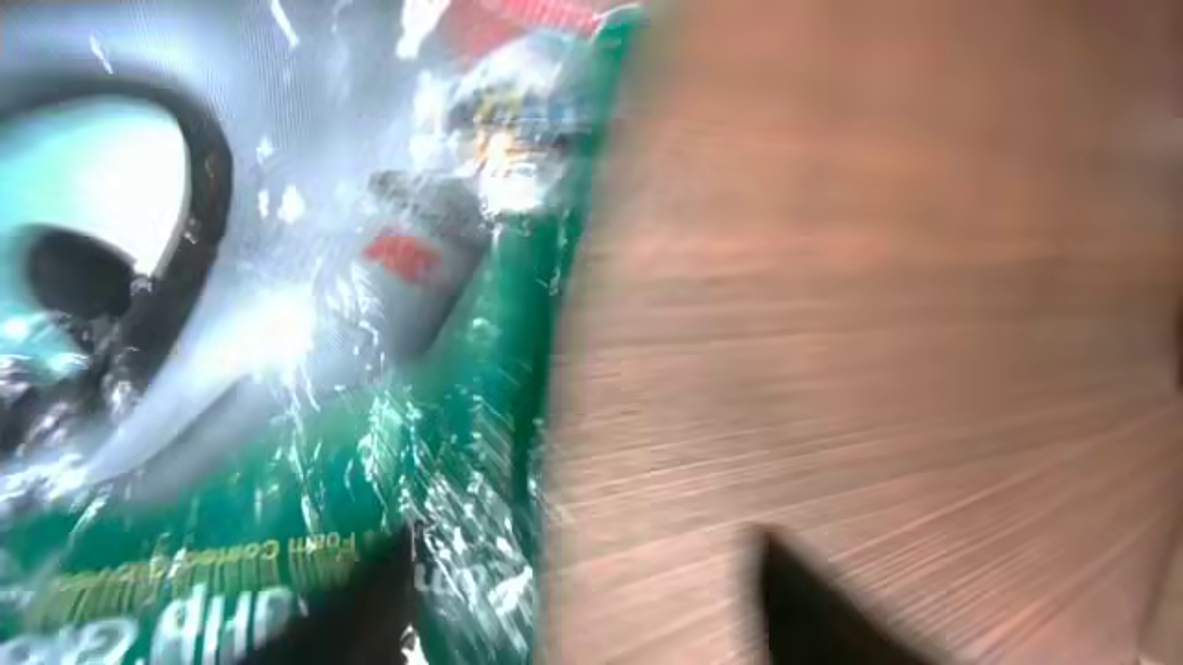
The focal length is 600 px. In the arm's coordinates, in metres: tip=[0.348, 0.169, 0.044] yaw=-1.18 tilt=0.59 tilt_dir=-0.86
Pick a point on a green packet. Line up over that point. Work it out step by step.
Green packet: pixel (150, 582)
Spot straight below the gripper: (459, 430)
Error right in the picture ≈ -0.062 m
Error up in the picture ≈ -0.016 m
Picture right, in the arm's axes = (cos(yaw), sin(yaw)) = (cos(-1.18), sin(-1.18)) = (0.381, -0.925)
Picture up, in the arm's axes = (-sin(yaw), cos(yaw)) = (0.925, 0.381)
Move = error right × picture right + error up × picture up = -0.062 × (0.381, -0.925) + (-0.016) × (0.925, 0.381) = (-0.038, 0.051) m
Goal = tip + move = (0.348, 0.169) + (-0.038, 0.051) = (0.310, 0.220) m
Distance to move = √((-0.038)² + 0.051²) = 0.064 m
Lined up already (within 0.02 m)? 0.064 ≥ 0.02, so no
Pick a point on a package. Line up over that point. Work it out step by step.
Package: pixel (298, 172)
Spot straight below the gripper: (459, 430)
Error right in the picture ≈ -0.029 m
Error up in the picture ≈ 0.058 m
Picture right, in the arm's axes = (cos(yaw), sin(yaw)) = (cos(-1.18), sin(-1.18)) = (0.381, -0.925)
Picture up, in the arm's axes = (-sin(yaw), cos(yaw)) = (0.925, 0.381)
Move = error right × picture right + error up × picture up = -0.029 × (0.381, -0.925) + 0.058 × (0.925, 0.381) = (0.043, 0.049) m
Goal = tip + move = (0.348, 0.169) + (0.043, 0.049) = (0.391, 0.218) m
Distance to move = √(0.043² + 0.049²) = 0.065 m
Lined up already (within 0.02 m)? 0.065 ≥ 0.02, so no
